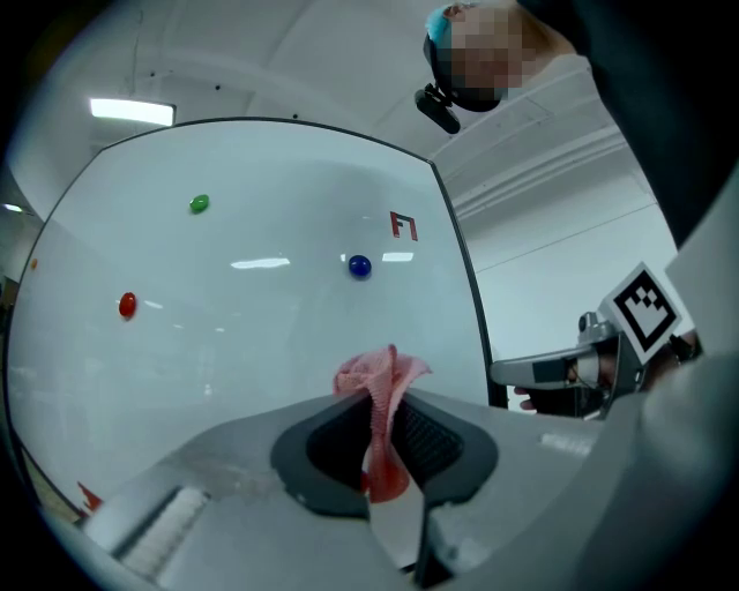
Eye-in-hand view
Input: How far is the point at [446, 144] from me, looking through this camera?
Output: 135 centimetres
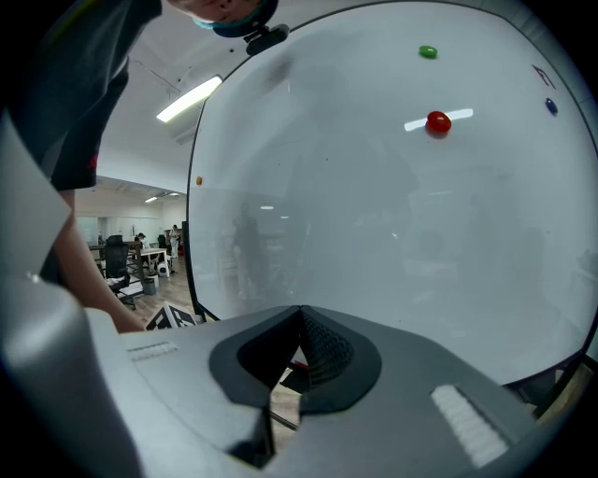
Input: How far is the point at [181, 292] from me, looking through this camera?
Output: 226 centimetres
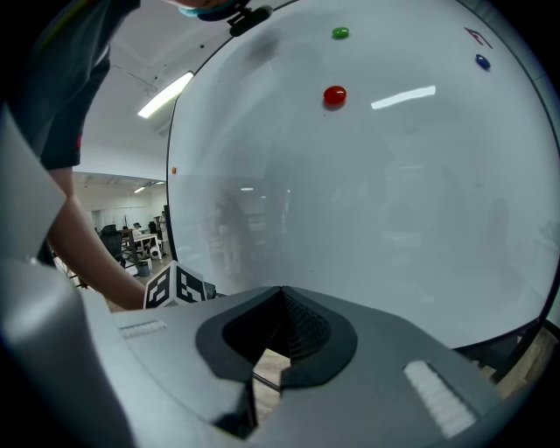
Input: How far is the point at [183, 204] from me, looking through this camera?
Output: 39 centimetres
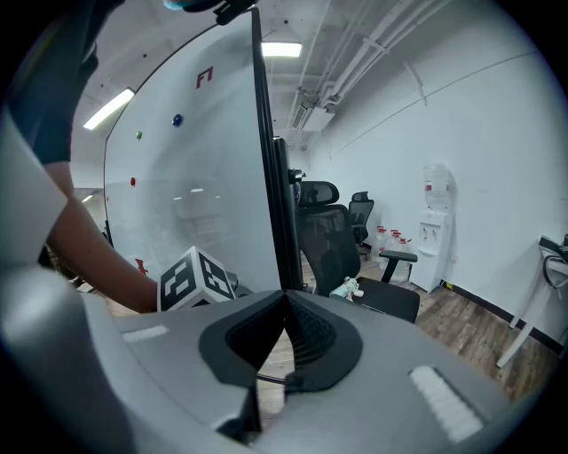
Input: How far is the point at [281, 224] from me, looking through this camera?
Output: 22 centimetres
